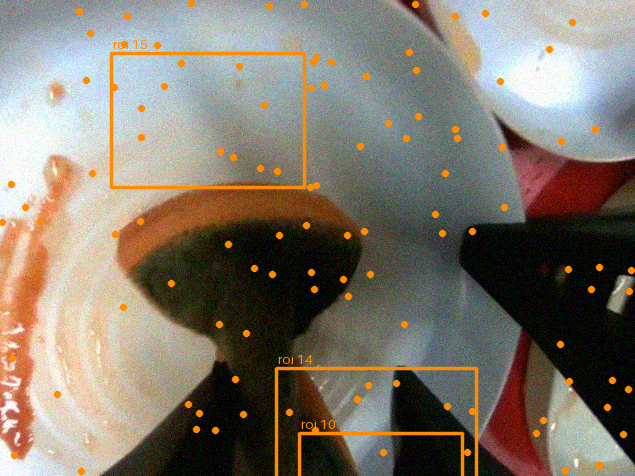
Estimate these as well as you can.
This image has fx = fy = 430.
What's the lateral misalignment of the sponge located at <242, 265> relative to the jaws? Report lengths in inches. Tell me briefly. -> 0.6 inches to the left, approximately.
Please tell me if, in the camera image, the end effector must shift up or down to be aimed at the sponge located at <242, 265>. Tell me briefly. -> Shift up, then it points at the sponge located at <242, 265>.
